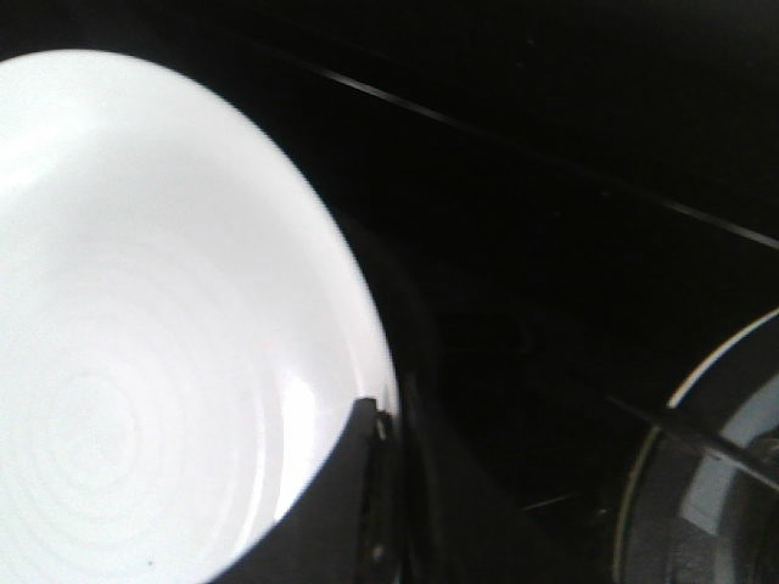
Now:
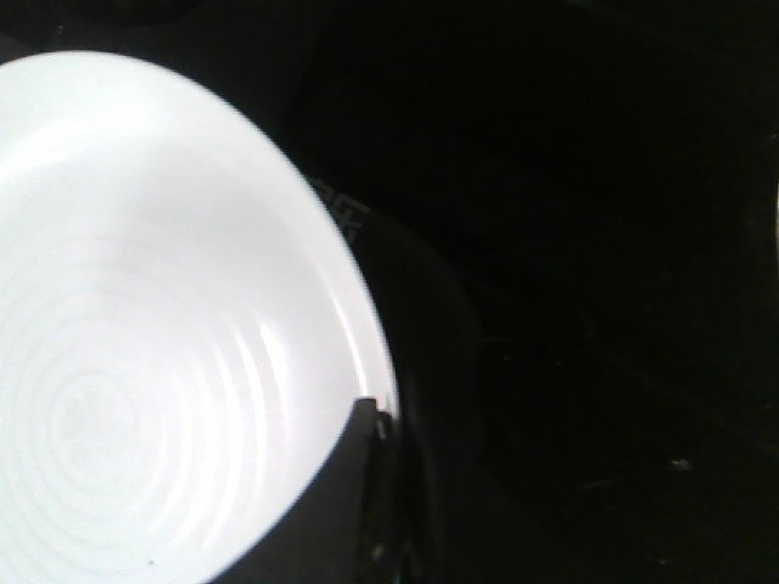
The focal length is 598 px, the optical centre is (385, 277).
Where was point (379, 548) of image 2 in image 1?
on the gripper
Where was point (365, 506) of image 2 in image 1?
on the gripper
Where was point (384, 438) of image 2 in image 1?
on the gripper
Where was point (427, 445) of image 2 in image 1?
on the gripper
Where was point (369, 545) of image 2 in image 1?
on the gripper
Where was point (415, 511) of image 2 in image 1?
on the gripper
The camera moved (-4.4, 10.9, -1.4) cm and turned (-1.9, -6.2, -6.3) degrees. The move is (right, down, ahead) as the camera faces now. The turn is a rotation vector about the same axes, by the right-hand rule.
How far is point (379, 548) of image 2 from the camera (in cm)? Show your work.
Match in image 1: it moves with the camera, so can't triangulate
Depth ≈ 6.8 cm
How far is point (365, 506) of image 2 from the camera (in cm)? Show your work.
Match in image 1: it moves with the camera, so can't triangulate
Depth ≈ 7.6 cm
